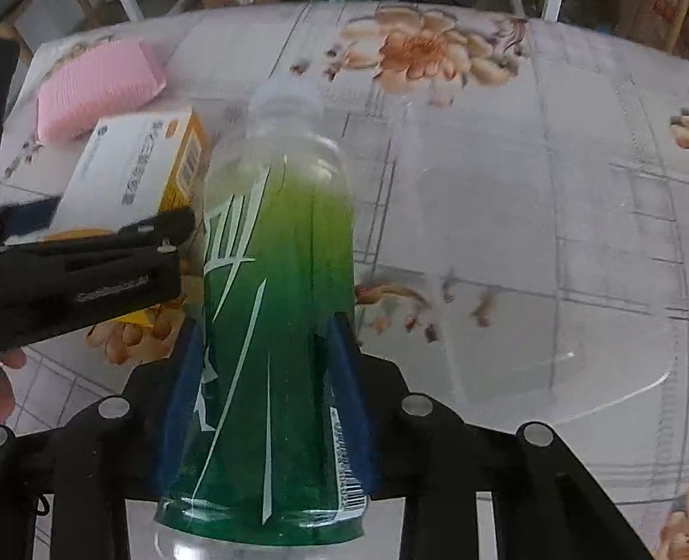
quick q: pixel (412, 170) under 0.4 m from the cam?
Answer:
Yes
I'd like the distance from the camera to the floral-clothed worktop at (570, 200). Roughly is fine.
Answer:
0.22 m
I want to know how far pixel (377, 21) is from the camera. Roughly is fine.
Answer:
0.29 m
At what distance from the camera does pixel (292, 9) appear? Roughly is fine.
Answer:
0.30 m
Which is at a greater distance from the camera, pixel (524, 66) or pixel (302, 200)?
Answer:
Pixel (524, 66)
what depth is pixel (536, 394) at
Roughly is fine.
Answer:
0.18 m
